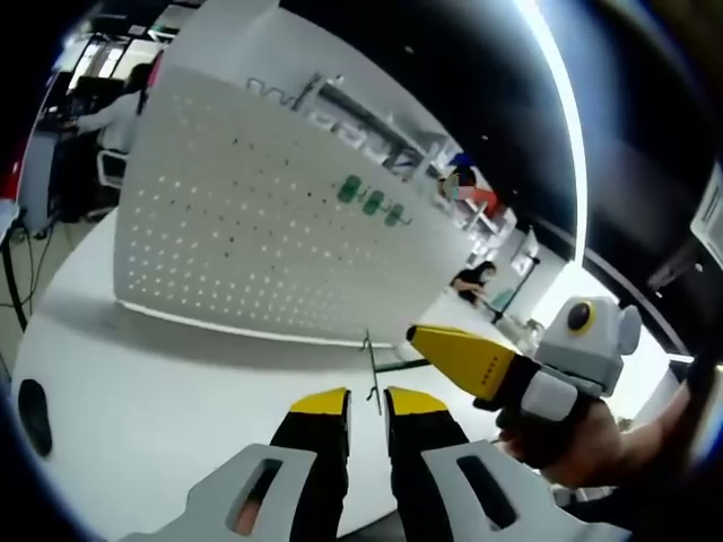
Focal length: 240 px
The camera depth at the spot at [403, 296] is 56 cm.
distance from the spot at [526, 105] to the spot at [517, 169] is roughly 149 cm
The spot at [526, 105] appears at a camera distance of 159 cm.
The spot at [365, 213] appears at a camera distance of 38 cm.
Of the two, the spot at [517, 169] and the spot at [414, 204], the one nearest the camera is the spot at [414, 204].
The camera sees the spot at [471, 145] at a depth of 307 cm.
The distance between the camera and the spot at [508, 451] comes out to 11 cm.
